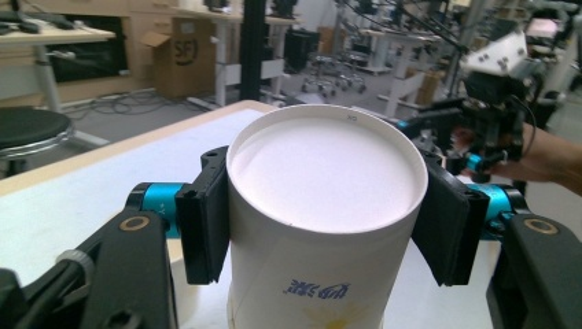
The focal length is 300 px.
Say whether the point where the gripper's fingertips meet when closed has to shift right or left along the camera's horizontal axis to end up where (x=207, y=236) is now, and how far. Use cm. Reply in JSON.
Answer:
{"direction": "left", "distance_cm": 3.2}

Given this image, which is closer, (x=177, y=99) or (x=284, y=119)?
(x=284, y=119)

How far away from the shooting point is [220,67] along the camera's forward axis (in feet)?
7.22

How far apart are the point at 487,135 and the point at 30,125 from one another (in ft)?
4.01

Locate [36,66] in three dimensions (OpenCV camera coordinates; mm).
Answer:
(-1285, -488, 1494)

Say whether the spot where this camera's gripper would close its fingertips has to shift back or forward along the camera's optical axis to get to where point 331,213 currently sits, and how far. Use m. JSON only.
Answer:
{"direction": "back", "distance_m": 0.039}

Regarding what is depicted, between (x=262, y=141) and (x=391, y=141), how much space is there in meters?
0.04

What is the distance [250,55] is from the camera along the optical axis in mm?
1385

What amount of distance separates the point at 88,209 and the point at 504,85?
1.507 feet

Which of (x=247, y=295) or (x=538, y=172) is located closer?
(x=247, y=295)

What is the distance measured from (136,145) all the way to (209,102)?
6.753 feet

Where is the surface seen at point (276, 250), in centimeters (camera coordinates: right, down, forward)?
(-0.3, 2.1, 7.1)

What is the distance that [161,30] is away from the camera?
8.468 ft

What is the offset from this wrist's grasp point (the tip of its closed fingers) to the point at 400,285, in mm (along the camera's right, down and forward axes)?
(97, 114, 178)

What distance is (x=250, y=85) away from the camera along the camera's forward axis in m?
1.46

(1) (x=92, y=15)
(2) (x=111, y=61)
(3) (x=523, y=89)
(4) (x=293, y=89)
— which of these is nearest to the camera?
(3) (x=523, y=89)

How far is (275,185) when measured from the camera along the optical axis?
79 mm

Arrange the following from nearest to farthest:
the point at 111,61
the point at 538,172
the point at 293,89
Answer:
the point at 538,172, the point at 111,61, the point at 293,89

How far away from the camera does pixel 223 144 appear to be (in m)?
0.52

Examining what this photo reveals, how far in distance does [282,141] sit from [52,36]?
4.976 ft

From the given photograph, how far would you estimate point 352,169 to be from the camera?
8.5cm

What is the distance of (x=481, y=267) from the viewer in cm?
32.6

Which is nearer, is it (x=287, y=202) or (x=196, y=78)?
(x=287, y=202)

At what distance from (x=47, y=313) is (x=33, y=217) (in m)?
0.34

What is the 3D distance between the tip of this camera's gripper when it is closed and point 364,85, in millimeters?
3829

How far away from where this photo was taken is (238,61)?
236.0 cm

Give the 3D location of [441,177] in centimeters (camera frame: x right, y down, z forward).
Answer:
(4.3, 0.4, 8.4)
